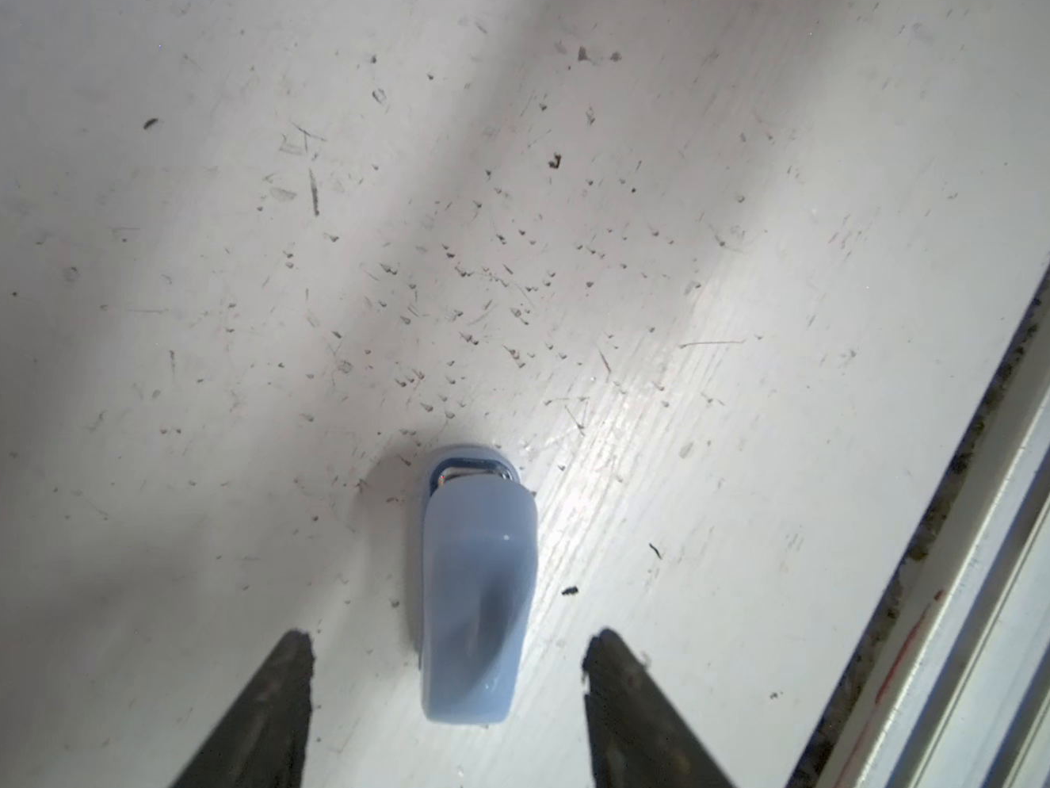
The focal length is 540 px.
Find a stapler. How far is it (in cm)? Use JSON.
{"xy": [475, 587], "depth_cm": 11.9}
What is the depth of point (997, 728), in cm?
16.9
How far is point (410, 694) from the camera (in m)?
0.152
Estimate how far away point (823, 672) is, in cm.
16.5
